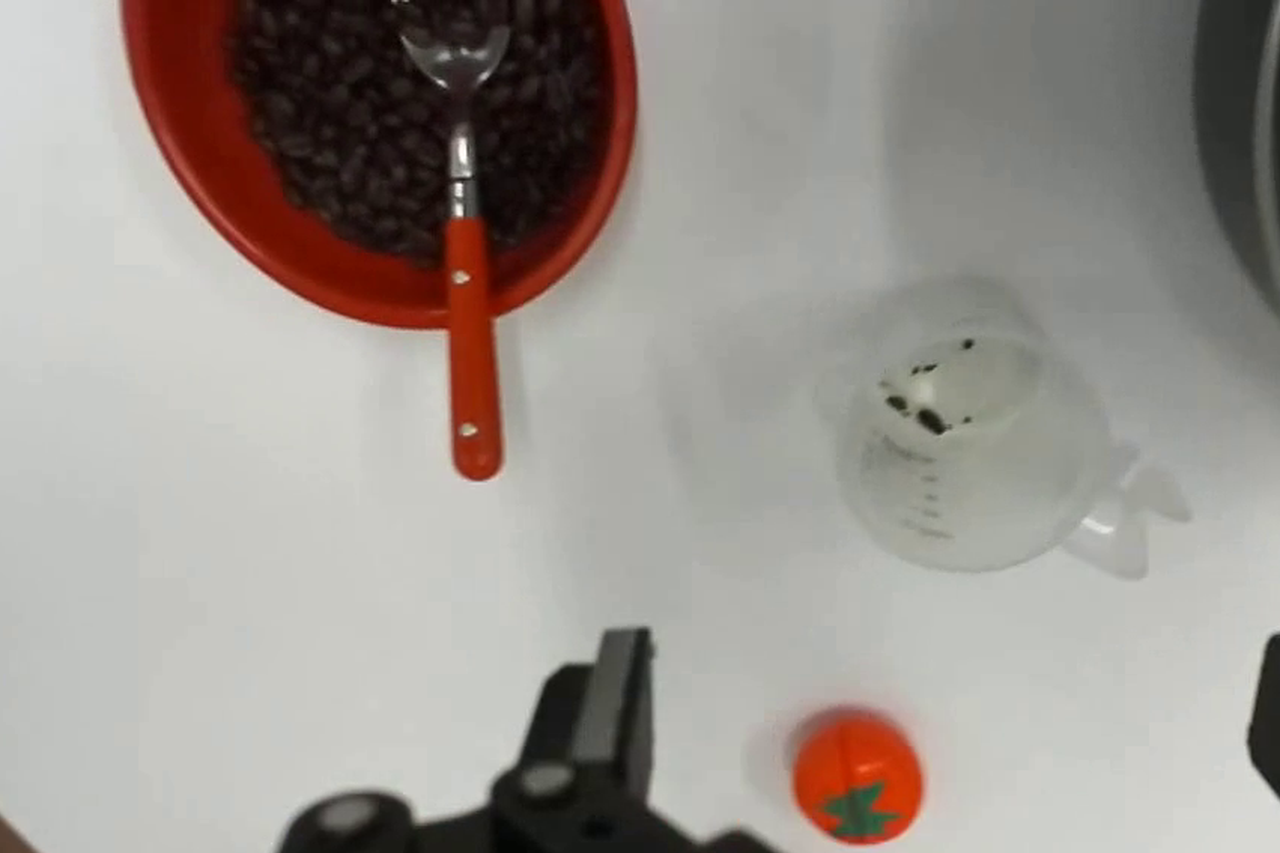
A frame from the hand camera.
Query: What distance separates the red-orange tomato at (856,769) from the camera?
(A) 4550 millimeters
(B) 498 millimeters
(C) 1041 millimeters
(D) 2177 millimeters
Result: (B)
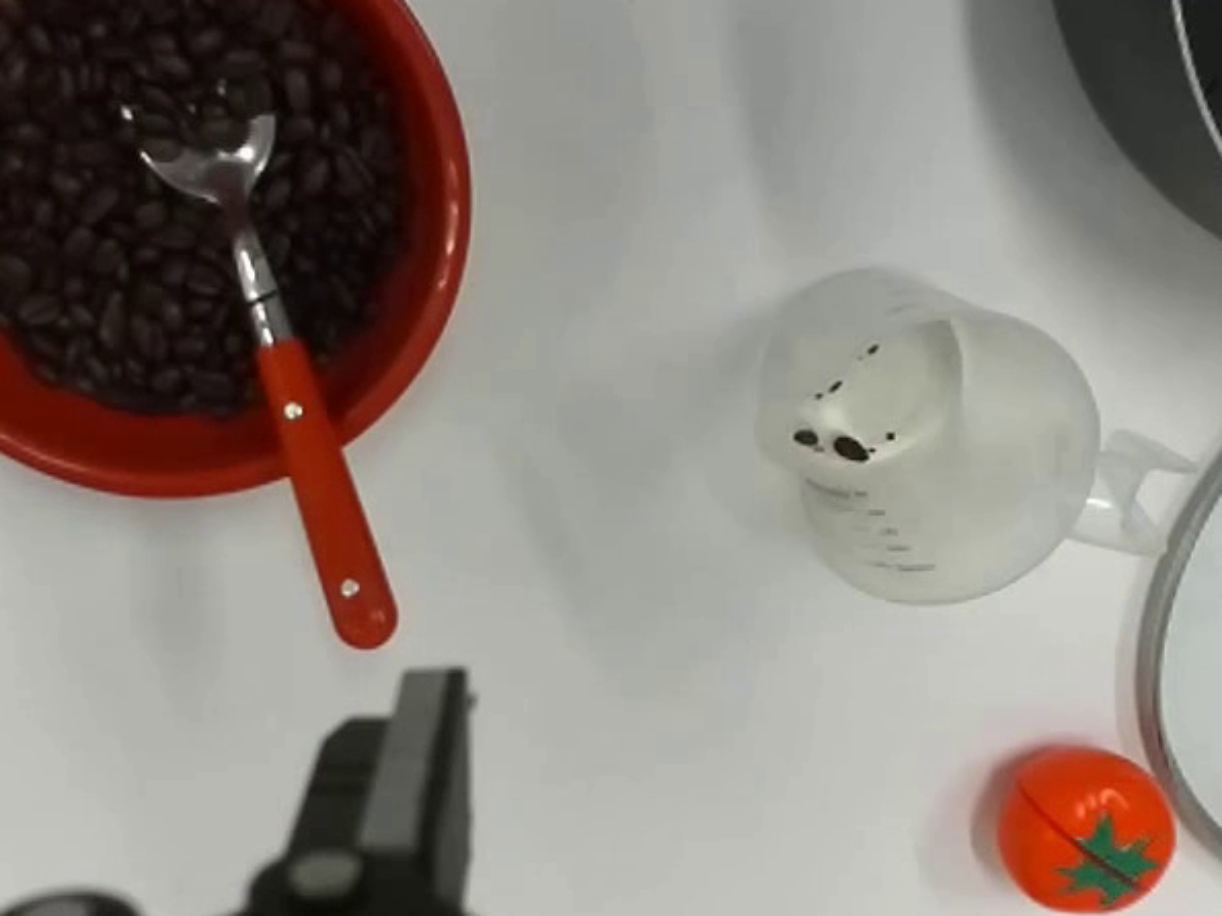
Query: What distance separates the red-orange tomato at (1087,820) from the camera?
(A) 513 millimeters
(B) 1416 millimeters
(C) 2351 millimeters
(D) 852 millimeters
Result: (A)
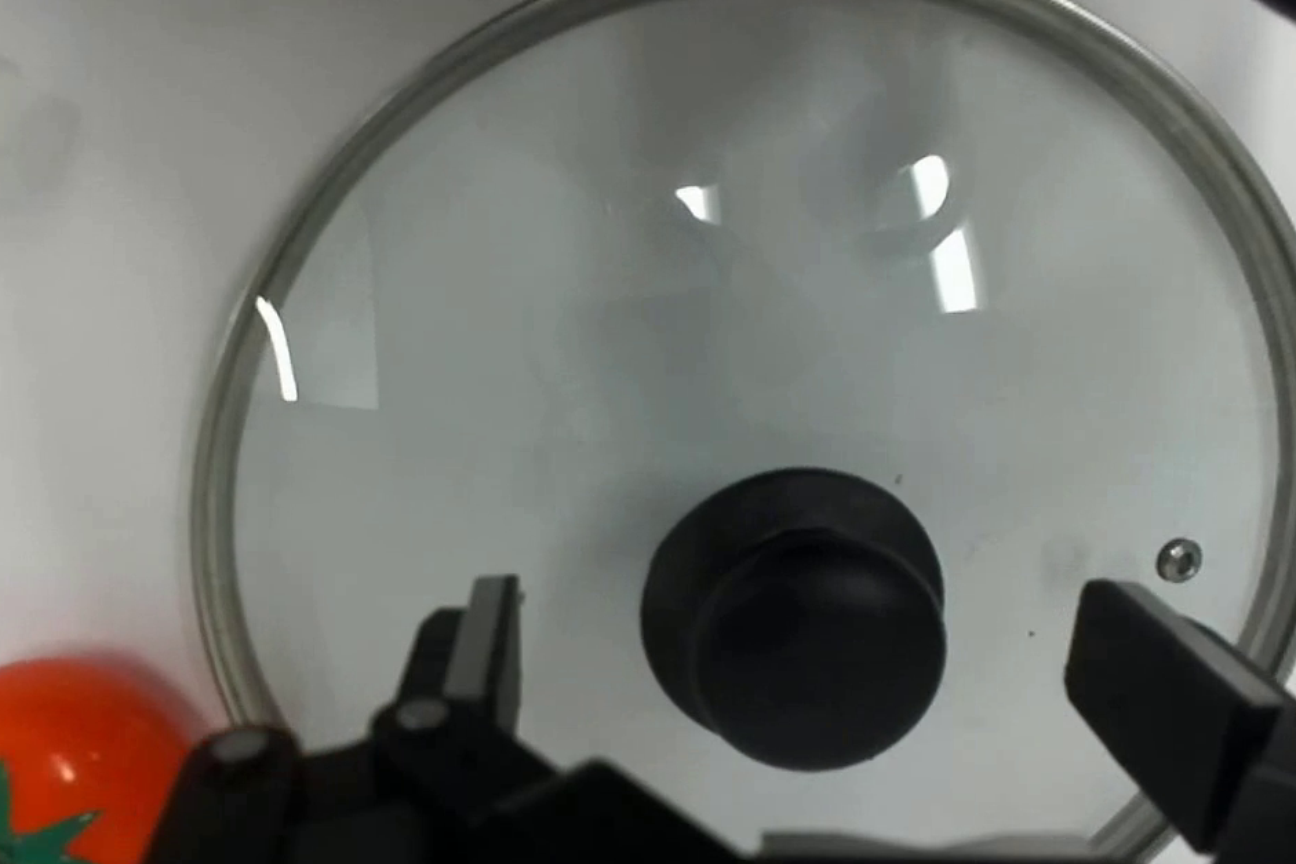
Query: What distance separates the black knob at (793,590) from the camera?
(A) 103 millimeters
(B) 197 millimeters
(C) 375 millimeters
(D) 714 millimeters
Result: (B)
